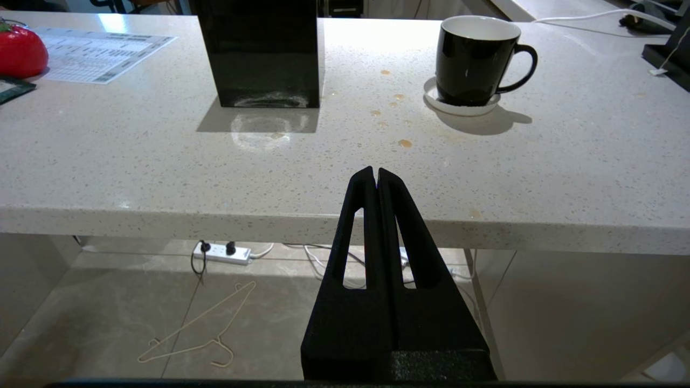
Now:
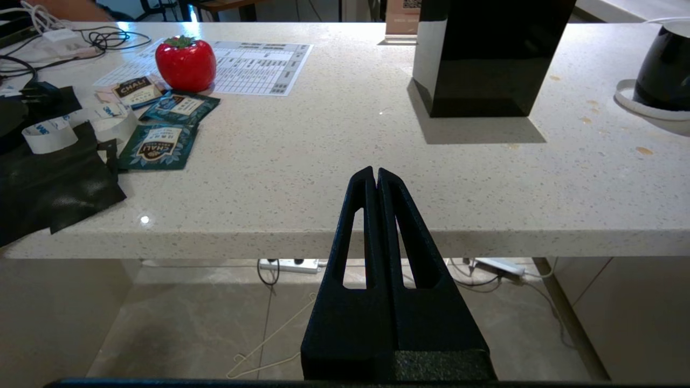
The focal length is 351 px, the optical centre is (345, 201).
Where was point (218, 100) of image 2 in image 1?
[33, 86]
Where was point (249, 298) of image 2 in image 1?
[176, 285]
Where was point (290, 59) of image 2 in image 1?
[142, 50]
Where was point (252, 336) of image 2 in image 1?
[171, 322]
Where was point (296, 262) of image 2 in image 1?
[228, 252]
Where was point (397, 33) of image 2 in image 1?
hidden
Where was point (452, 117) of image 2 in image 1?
[245, 107]
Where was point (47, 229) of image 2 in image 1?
out of view
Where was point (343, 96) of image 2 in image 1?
[160, 86]
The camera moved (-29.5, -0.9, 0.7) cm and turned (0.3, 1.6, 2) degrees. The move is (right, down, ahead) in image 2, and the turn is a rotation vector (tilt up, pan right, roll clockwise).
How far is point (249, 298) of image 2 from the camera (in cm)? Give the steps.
Match in image 1: (176, 285)
Lens distortion: small
With the camera's turn undone = (176, 285) rotated by (-0.3, -1.6, -2) degrees = (167, 294)
Shift in x = 167 - 249 = -82 px
Pixels from centre = 167 - 345 = -178 px
Depth = (focal length * move right - pixels from centre * move ahead) / shift = (351 * (-29.5) - (-178) * 0.7) / (-82) = (-10354.5 - (-124.6)) / (-82) = -10229.9 / (-82) = 124.8 cm
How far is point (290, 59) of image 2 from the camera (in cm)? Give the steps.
Match in image 1: (142, 50)
Lens distortion: small
With the camera's turn undone = (142, 50) rotated by (-0.3, -1.6, -2) degrees = (124, 57)
Shift in x = 124 - 290 = -166 px
Pixels from centre = 124 - 345 = -221 px
Depth = (focal length * move right - pixels from centre * move ahead) / shift = (351 * (-29.5) - (-221) * 0.7) / (-166) = (-10354.5 - (-154.7)) / (-166) = -10199.8 / (-166) = 61.4 cm
